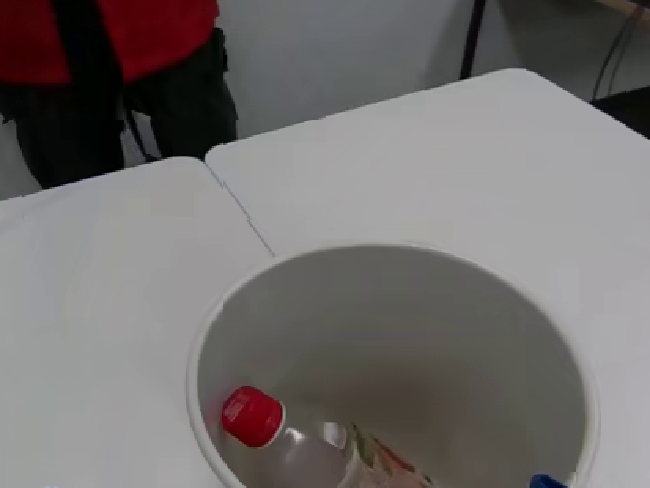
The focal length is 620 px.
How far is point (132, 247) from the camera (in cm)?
73.6
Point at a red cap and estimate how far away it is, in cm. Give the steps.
Pixel: (252, 417)
Edges: (225, 402), (276, 431)
Span in pixels = sqrt((276 - 225)^2 + (431 - 402)^2) = 59 px
Real span ≈ 3.5 cm
Depth = focal length * real span / span in pixels = 620 * 3.5 / 59 = 36.8 cm
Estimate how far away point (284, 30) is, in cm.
175.6
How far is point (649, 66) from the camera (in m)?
2.559
